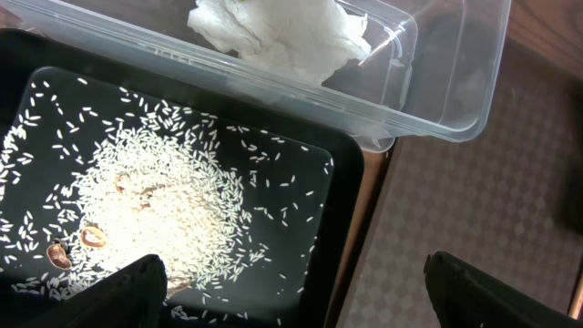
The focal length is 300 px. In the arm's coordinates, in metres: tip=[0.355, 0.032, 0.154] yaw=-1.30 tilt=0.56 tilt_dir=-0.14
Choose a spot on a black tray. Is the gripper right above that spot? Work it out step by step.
Black tray: pixel (29, 53)
Going straight down, the gripper lands at: (246, 214)
Offset right in the image ≈ -0.153 m
Offset up in the image ≈ 0.116 m
Image right, in the arm's axes = (cos(yaw), sin(yaw)) = (cos(-1.30), sin(-1.30)) = (0.267, -0.964)
Image up, in the arm's axes = (-sin(yaw), cos(yaw)) = (0.964, 0.267)
Move = offset right · image right + offset up · image up = -0.153 · (0.267, -0.964) + 0.116 · (0.964, 0.267) = (0.071, 0.178) m
Goal = tip + move = (0.355, 0.032) + (0.071, 0.178) = (0.426, 0.210) m
Length of the move = √(0.071² + 0.178²) = 0.192 m
Lined up (within 0.02 m)? 0.192 ≥ 0.02, so no
